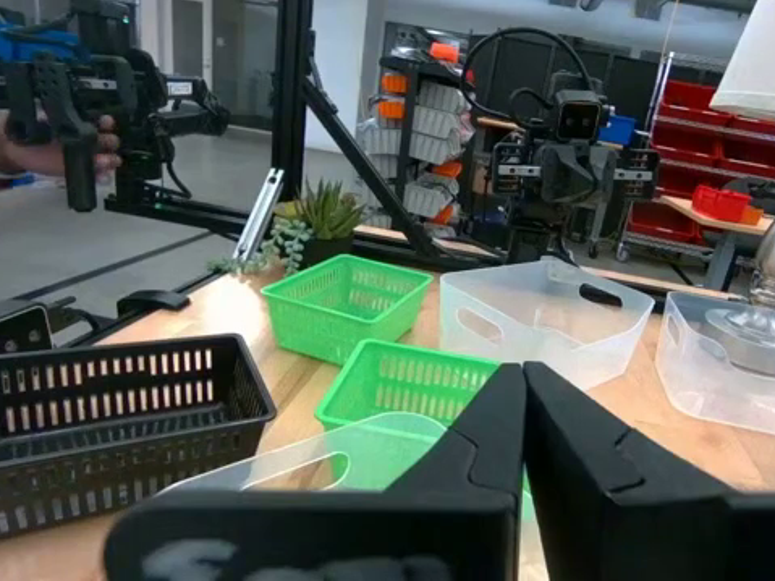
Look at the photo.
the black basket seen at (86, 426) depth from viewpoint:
33.5 cm.
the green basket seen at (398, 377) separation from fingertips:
29.9 cm.
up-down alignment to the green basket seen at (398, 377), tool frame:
Down 14.4 cm.
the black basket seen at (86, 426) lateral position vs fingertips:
Left 25.6 cm.
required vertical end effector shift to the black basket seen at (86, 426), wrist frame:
Down 14.2 cm.
